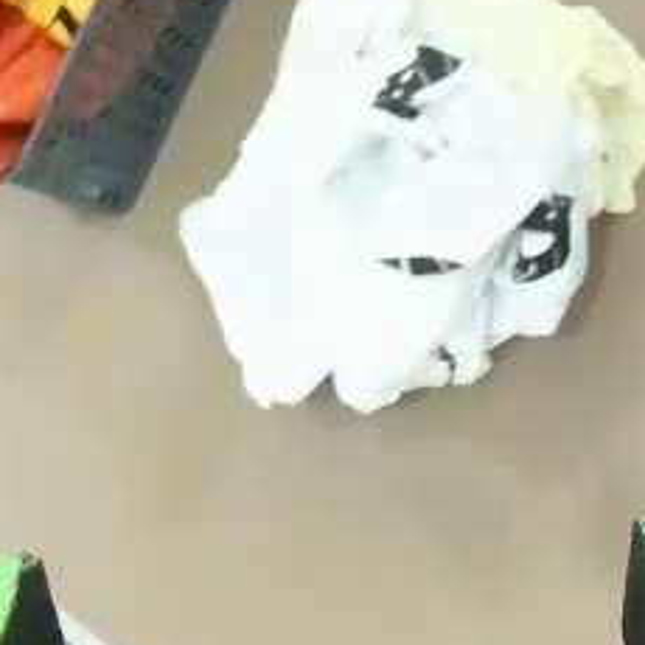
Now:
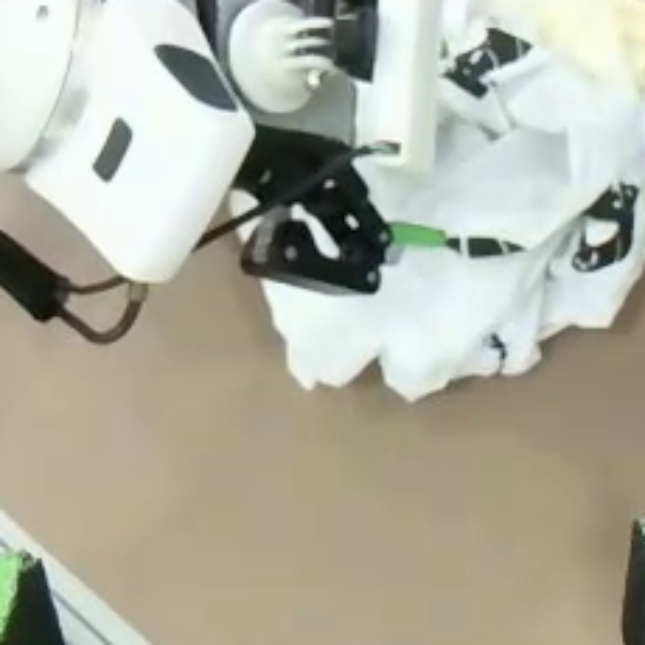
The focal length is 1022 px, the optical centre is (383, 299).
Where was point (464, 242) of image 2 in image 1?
[404, 262]
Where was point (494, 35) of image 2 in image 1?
[425, 52]
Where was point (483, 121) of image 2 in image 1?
[416, 142]
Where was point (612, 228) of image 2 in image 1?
[548, 239]
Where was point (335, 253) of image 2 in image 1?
moved
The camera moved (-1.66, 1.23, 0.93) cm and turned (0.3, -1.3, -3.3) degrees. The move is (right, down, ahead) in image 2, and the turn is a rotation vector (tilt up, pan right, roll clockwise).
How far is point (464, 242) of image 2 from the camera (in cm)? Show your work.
In image 1: (404, 262)
Lens distortion: small
With the camera's turn undone = (404, 262) rotated by (-0.3, 1.3, 3.3) degrees = (429, 269)
Parallax in x = 429 - 464 = -35 px
Pixels from centre = 429 - 383 = 46 px
Depth = (focal length * move right - pixels from centre * move ahead) / parallax = (1022 * (-1.66) - 46 * 0.93) / (-35) = (-1696.52 - 42.78) / (-35) = -1739.3 / (-35) = 49.7 cm
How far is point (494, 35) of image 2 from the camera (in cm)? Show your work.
In image 1: (425, 52)
Lens distortion: too large to triangulate
Depth ~ 52.0 cm
